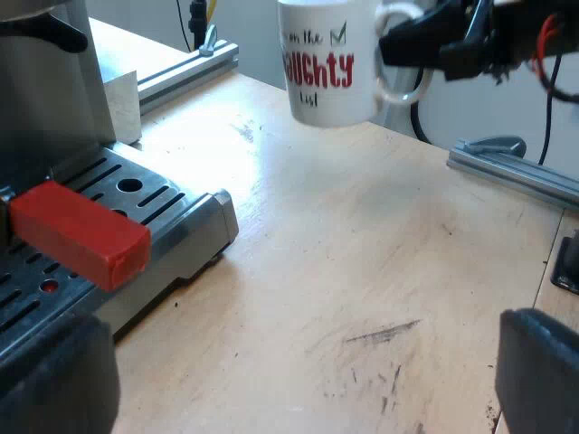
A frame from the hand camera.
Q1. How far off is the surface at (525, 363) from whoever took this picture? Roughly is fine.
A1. 11 centimetres

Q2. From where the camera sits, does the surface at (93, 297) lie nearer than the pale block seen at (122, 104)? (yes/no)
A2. Yes

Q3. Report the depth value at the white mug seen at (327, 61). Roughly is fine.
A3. 41 centimetres

